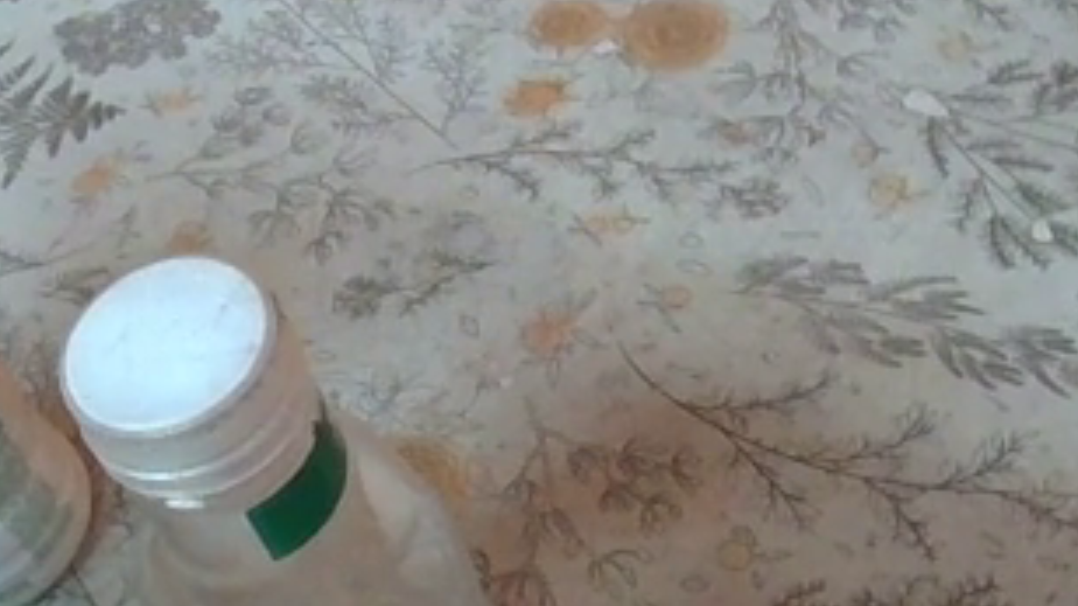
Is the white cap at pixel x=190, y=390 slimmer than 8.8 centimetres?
Yes
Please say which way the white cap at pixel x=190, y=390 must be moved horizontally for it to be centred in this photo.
Right
